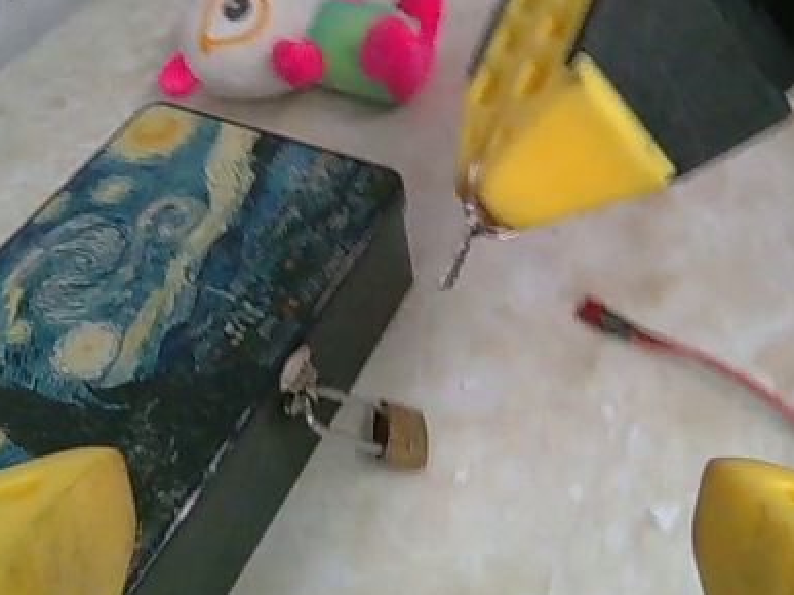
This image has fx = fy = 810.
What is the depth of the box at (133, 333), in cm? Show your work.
Actual size ≈ 19.6 cm
Opposite edges: (25, 224), (289, 490)
Size in the image = √((289 − 25)² + (490 − 224)²) = 375 px
Depth = focal length × actual size / size in the image = 810 × 19.6 / 375 = 42.3 cm
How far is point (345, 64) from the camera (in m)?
0.555
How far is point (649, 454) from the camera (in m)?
0.397
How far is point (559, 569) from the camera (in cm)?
36.6
